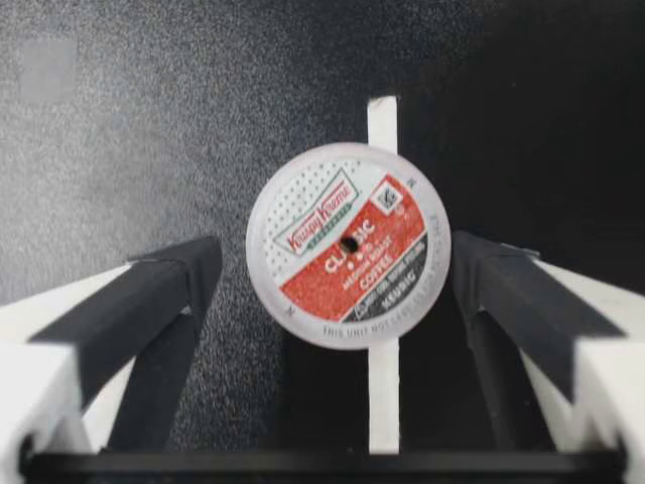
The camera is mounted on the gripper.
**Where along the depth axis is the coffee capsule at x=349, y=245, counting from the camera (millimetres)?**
around 155 mm

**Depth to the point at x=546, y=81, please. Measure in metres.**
around 0.193 m

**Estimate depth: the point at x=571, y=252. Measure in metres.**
around 0.190 m

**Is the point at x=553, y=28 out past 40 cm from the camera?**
no

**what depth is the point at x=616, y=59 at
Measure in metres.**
around 0.194 m

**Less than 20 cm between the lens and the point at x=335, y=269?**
yes

